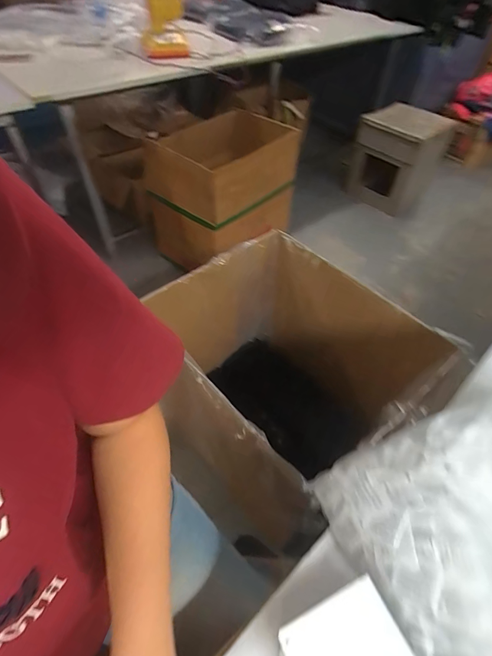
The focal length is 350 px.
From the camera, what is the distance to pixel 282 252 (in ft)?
3.387

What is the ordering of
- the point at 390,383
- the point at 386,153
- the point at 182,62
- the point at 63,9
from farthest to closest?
the point at 386,153 > the point at 63,9 > the point at 182,62 > the point at 390,383

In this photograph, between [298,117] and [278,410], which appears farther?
[298,117]

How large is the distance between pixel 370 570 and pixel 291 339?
0.872 m

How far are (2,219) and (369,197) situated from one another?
8.678ft

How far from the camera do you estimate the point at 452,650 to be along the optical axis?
300 millimetres

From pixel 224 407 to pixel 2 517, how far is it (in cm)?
51.7

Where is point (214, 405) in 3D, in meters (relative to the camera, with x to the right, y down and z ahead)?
(-0.063, 0.154, 0.685)

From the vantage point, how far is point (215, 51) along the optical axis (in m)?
1.508

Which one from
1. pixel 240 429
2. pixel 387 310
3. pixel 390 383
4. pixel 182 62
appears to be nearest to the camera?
pixel 240 429

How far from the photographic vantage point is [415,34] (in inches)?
80.52

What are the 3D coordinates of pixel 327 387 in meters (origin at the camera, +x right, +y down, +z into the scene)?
(0.287, 0.210, 1.215)

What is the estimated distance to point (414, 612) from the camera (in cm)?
31.8

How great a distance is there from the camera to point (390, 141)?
1979mm

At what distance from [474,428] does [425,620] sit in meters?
0.209

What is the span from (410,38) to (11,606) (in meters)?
2.935

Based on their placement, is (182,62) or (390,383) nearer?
(390,383)

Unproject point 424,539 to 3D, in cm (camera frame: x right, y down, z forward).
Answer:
(17.5, 20.7, 33.8)

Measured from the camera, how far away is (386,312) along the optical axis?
3.048 feet

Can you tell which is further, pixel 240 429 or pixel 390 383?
pixel 390 383

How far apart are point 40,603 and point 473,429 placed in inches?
17.65

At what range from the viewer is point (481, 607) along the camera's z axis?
0.308 meters

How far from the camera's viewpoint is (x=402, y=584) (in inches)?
12.90
